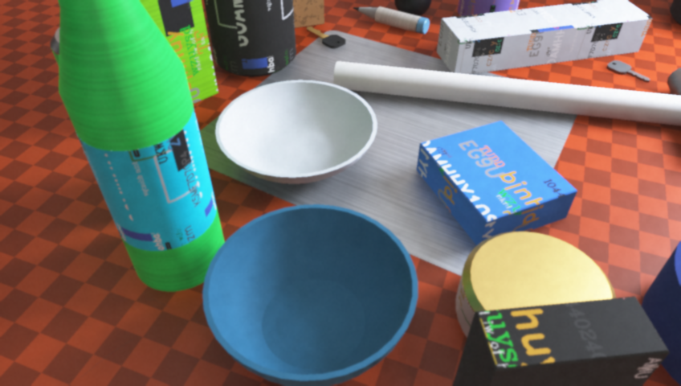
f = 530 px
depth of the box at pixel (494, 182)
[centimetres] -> approx. 37.0 centimeters
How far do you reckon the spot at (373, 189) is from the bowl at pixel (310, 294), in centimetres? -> approx. 10.9 centimeters
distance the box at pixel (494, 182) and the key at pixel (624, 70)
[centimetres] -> approx. 25.8 centimeters
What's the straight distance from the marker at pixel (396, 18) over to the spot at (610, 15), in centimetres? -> approx. 21.7 centimeters
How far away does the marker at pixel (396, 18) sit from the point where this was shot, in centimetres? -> approx. 58.6 centimeters
